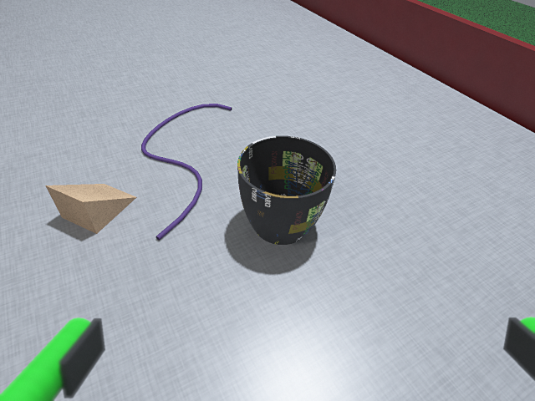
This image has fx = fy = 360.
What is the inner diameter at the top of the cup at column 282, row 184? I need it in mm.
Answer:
90 millimeters
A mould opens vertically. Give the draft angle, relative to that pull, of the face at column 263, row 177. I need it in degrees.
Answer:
12°
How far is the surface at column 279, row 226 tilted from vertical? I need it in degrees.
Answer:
10°
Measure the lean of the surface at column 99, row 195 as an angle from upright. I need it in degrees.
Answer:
53°
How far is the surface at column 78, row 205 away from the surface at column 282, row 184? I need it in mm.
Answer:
214 millimeters
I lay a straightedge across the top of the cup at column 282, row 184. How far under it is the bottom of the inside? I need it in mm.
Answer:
78 millimeters
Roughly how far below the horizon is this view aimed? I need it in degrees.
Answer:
44°
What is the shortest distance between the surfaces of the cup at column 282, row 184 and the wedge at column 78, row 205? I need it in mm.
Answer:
134 millimeters
